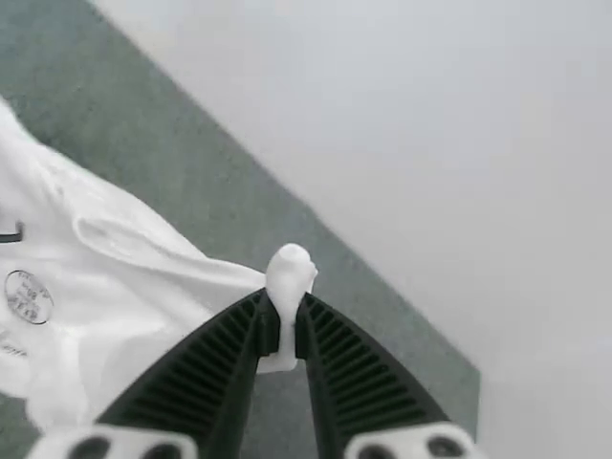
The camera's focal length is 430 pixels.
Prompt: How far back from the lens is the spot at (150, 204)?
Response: About 16.8 inches.

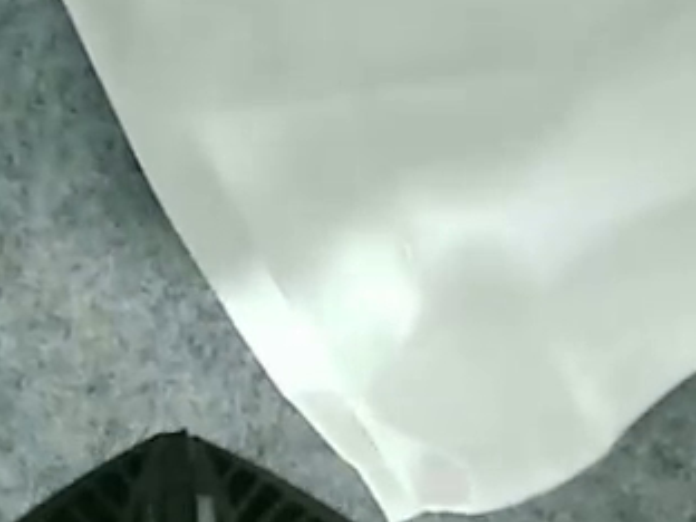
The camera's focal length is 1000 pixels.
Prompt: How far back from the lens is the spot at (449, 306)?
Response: About 6.0 inches.

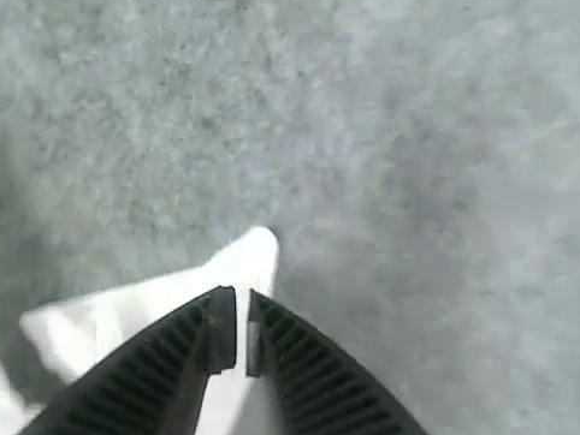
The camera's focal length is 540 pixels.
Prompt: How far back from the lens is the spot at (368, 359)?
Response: About 6.7 inches.

